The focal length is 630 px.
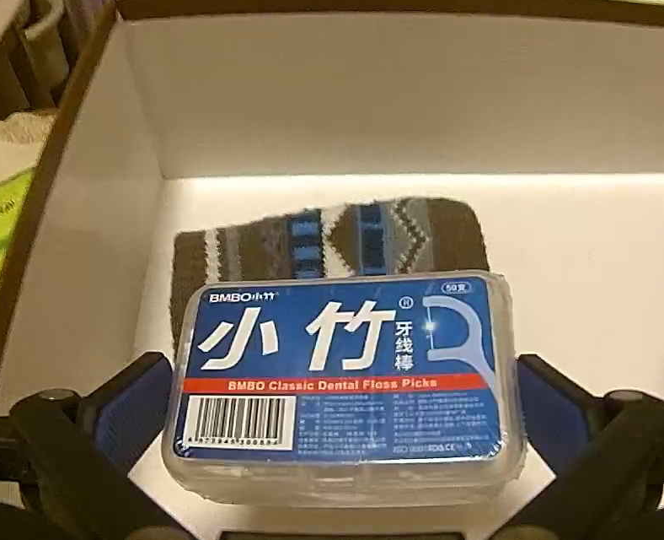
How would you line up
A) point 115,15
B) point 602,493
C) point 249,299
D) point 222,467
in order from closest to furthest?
point 602,493
point 222,467
point 249,299
point 115,15

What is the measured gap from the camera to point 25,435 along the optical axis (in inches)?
3.32

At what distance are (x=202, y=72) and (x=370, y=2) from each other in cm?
7.9

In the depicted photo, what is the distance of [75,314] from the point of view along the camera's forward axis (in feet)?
0.676

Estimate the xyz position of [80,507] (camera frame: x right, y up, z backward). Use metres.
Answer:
(-0.031, -0.030, -0.069)

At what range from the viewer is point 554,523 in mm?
66

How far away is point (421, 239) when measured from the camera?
27.5 cm

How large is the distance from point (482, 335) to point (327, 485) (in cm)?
4.8

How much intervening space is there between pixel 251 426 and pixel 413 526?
129 millimetres

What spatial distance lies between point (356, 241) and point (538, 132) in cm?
10.9

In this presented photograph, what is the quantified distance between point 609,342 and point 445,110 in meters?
0.134

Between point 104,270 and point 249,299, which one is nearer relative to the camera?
point 249,299

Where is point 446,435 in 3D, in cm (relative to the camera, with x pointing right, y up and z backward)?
(2.3, -3.5, -12.7)

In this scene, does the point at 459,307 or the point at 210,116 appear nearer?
the point at 459,307

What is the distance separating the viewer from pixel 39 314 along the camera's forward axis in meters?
0.179

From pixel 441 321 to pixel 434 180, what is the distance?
7.47 inches

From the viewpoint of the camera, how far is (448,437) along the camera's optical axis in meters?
0.127

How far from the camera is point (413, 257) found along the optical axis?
27.0cm

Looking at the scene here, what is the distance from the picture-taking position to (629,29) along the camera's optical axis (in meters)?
0.241

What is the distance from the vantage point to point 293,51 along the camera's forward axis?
254mm

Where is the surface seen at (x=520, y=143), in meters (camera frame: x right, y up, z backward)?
(0.094, 0.063, -0.301)

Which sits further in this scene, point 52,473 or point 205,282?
point 205,282

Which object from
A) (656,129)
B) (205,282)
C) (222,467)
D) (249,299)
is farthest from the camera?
(656,129)
